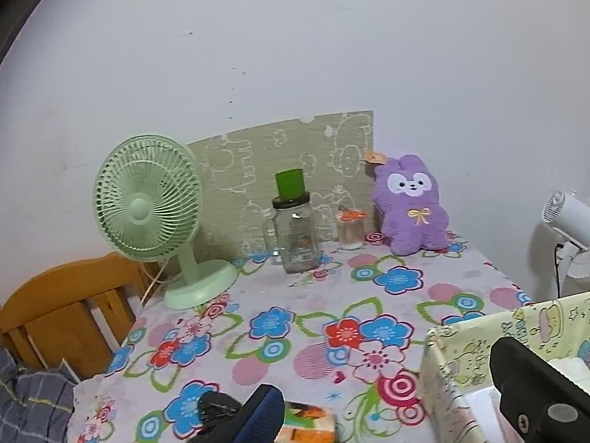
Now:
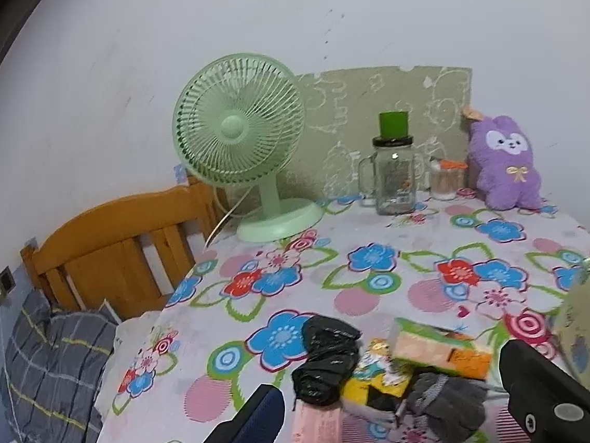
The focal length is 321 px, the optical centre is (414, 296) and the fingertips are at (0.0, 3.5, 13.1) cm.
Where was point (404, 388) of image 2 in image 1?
out of view
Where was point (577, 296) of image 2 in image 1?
[426, 367]
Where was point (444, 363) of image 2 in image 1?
[289, 441]
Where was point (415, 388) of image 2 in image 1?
out of view
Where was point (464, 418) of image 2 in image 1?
out of view
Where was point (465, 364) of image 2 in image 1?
[309, 441]
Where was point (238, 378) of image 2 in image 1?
out of view
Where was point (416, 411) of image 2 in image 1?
out of view
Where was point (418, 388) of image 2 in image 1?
out of view
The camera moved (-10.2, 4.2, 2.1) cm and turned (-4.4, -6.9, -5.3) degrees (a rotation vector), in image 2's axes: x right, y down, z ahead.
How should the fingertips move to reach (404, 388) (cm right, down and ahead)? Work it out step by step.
Same point in image 1: out of view, so can't triangulate
Depth by eye: about 23.9 cm
Right of the camera: about -0.8 cm
Down from the camera: about 7.0 cm
From the fingertips = (right, down, depth) - fingertips = (-0.8, 7.0, 23.9) - (0.0, 3.5, 13.1) = (-0.8, 3.5, 10.8) cm
Between the fingers? no
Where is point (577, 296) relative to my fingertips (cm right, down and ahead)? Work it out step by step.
Same point in image 1: (426, 367)
Lens distortion: too large to triangulate
Depth by eye: about 24.9 cm
Right of the camera: about 13.9 cm
Down from the camera: about 0.0 cm
From the fingertips = (right, down, depth) - fingertips = (13.9, 0.0, 24.9) - (0.0, 3.5, 13.1) = (13.9, -3.5, 11.8) cm
Between the fingers? no
